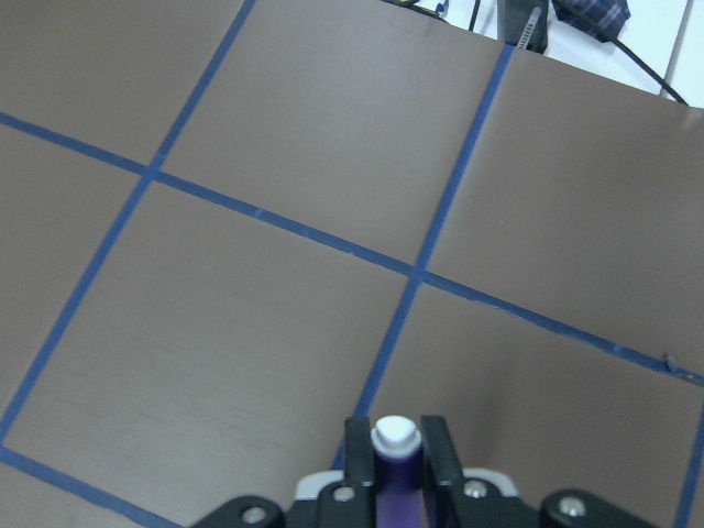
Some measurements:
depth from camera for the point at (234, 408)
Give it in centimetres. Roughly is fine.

Approximately 38 cm.

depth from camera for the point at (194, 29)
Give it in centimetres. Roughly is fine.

Approximately 47 cm.

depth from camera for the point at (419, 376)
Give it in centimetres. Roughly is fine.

Approximately 39 cm.

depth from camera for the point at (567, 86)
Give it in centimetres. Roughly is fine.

Approximately 46 cm.

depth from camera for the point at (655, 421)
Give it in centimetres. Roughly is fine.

Approximately 38 cm.

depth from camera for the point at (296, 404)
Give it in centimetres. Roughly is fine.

Approximately 38 cm.

